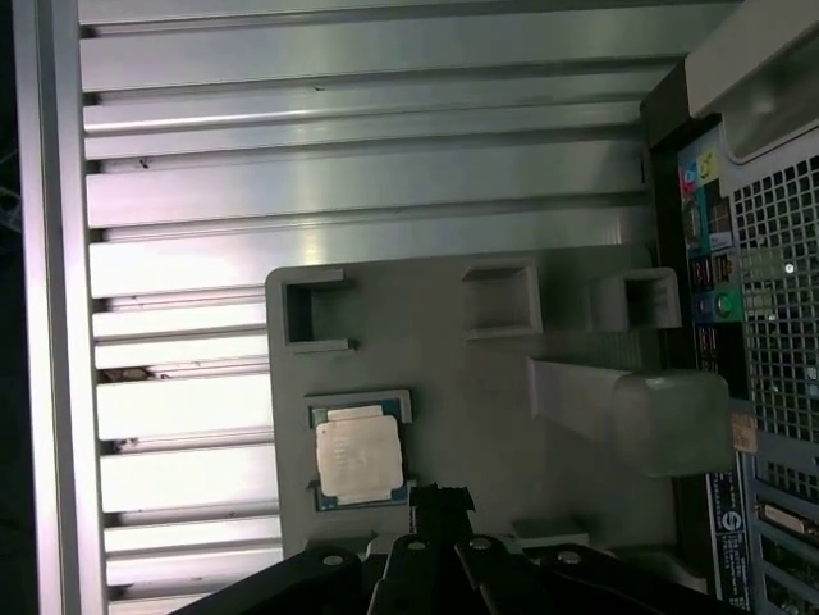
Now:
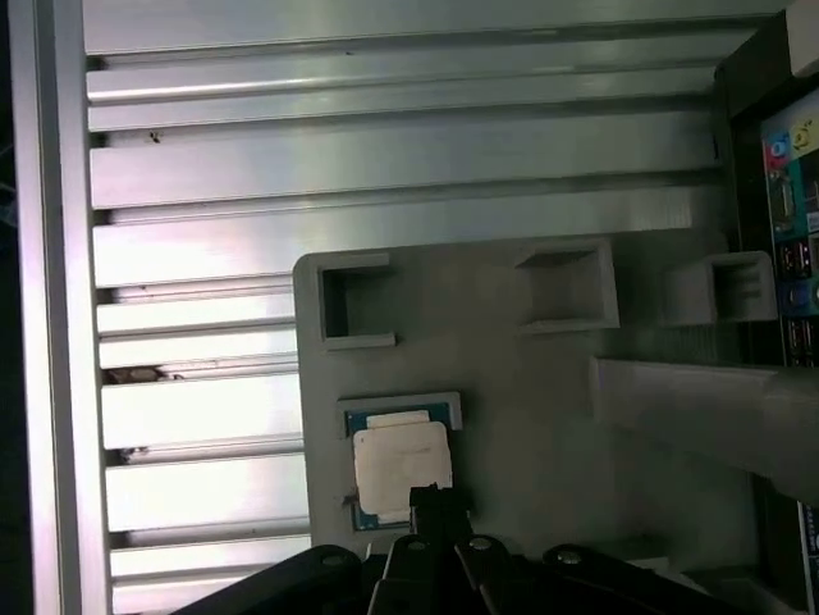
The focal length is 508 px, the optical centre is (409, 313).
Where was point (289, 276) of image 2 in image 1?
[264, 287]
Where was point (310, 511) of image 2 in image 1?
[279, 495]
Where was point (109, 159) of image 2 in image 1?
[104, 184]
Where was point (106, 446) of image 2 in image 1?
[101, 437]
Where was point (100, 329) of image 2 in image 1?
[95, 335]
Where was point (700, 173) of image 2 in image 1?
[629, 195]
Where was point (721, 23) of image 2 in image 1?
[647, 62]
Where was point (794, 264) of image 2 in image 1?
[702, 277]
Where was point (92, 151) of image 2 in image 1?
[89, 177]
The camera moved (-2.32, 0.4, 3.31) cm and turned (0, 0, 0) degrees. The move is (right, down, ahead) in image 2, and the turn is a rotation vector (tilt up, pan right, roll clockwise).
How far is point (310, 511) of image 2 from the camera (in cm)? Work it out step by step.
Match in image 1: (279, 495)
Lens distortion: small
Corrected for the turn = (279, 495) rotated by (0, 0, 0) degrees = (279, 495)
Disparity in x = 279 - 310 = -31 px
Pixels from centre = 279 - 409 = -130 px
Depth = (focal length · move right - pixels from centre · move ahead) / disparity = (508 · (-2.32) - (-130) · 3.31) / (-31) = (-1178.56 - (-430.3)) / (-31) = -748.26 / (-31) = 24.1 cm
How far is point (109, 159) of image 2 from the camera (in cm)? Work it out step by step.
Match in image 1: (104, 184)
Lens distortion: small
Corrected for the turn = (104, 184) rotated by (0, 0, 0) degrees = (104, 184)
Disparity in y = 184 - 159 = 25 px
Pixels from centre = 184 - 313 = -129 px
Depth = (focal length · move down - pixels from centre · move ahead) / disparity = (508 · 0.4 - (-129) · 3.31) / 25 = (203.2 - (-426.99)) / 25 = 630.19 / 25 = 25.2 cm
